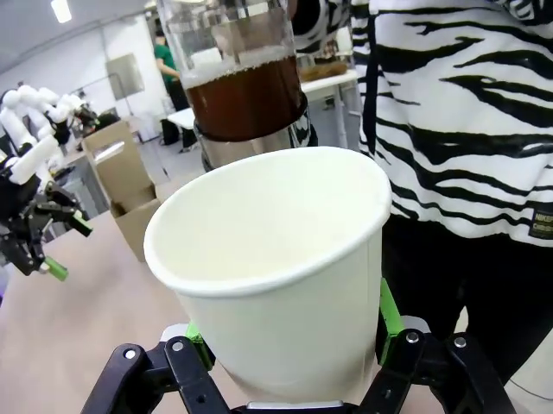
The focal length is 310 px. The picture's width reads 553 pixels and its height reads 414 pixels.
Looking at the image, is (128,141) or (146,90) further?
(146,90)

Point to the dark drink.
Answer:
[246, 98]

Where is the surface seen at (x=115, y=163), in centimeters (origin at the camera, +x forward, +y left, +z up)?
(49.7, 28.2, 8.7)

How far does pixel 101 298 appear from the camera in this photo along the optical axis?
17.47 inches

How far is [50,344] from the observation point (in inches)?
14.41

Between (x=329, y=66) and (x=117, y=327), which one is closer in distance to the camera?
(x=117, y=327)

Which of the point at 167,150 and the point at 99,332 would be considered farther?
the point at 167,150

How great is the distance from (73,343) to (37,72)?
6.25m

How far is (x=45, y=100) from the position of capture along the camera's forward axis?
1.69 meters

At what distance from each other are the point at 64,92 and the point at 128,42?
1.56 m

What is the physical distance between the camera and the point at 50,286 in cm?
50.2

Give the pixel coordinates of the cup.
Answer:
[276,260]

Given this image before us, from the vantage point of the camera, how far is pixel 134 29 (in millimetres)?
4955

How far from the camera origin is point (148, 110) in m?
5.62

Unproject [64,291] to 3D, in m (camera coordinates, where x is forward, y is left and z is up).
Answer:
(0.478, 0.394, -0.147)

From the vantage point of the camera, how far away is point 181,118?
1.62 metres

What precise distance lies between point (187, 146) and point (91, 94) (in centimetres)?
274.2

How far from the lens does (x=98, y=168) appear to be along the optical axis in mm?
481
